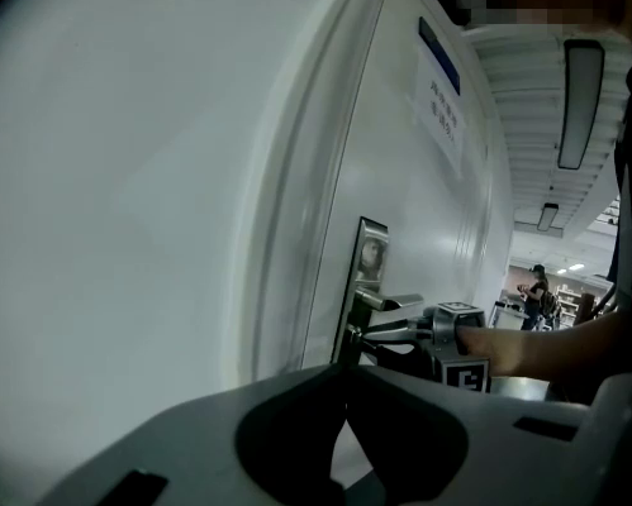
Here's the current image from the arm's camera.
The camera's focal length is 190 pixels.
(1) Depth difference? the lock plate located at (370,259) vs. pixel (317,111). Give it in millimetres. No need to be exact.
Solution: 104 mm.
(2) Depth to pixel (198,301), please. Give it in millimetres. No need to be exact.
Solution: 180 mm.
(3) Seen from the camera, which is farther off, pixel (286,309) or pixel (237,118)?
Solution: Pixel (286,309).
